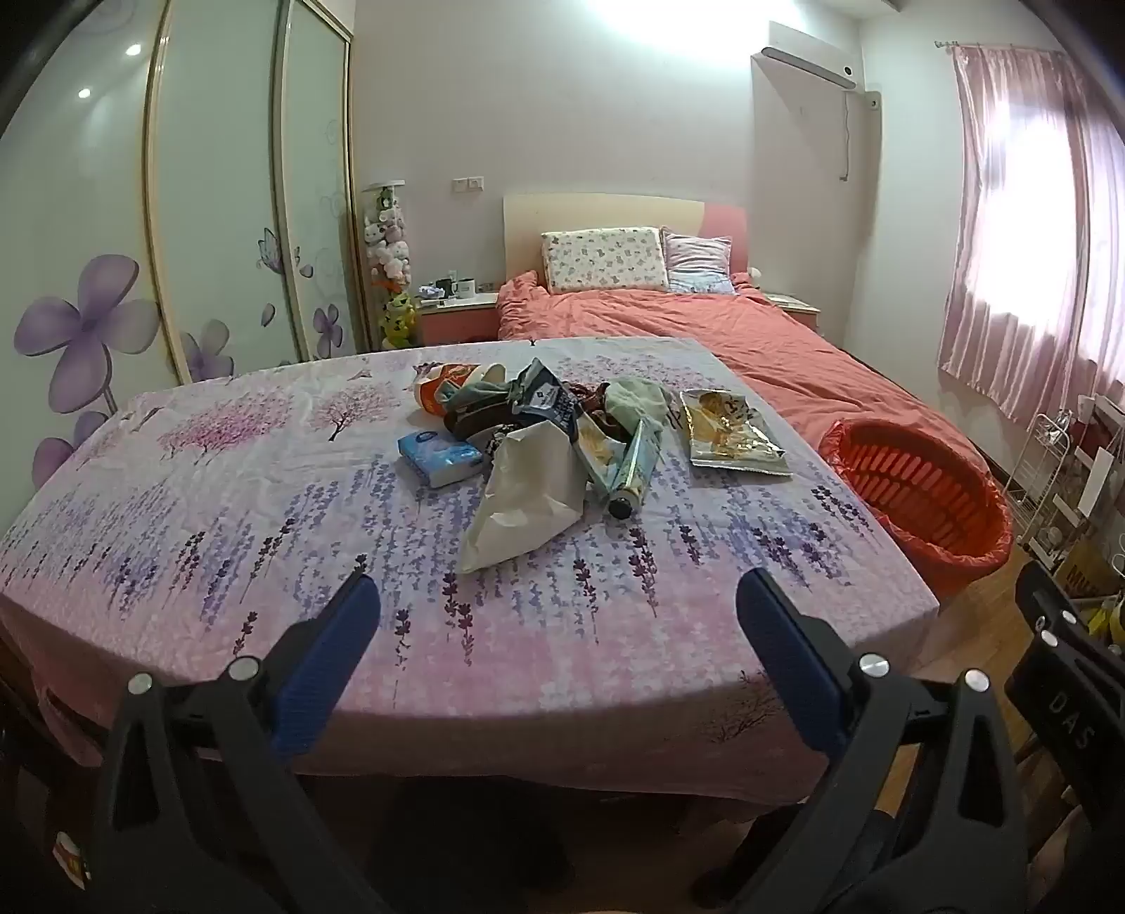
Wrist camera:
If you reflected this image in a mirror held along its side edge, would the reflection show the flat gold foil packet at column 732, row 436 to the right or left of the blue tissue pack? left
Would pushing the blue tissue pack to the left, as seen from the camera, move it toward the tube? no
